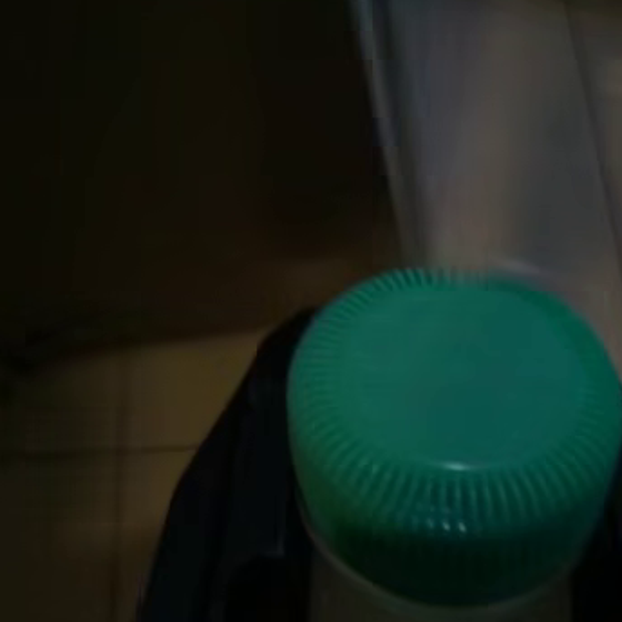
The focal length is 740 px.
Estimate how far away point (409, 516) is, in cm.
6.1
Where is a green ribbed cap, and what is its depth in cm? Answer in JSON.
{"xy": [458, 414], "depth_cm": 6.4}
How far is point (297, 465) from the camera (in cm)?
6.9
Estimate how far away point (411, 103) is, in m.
0.963
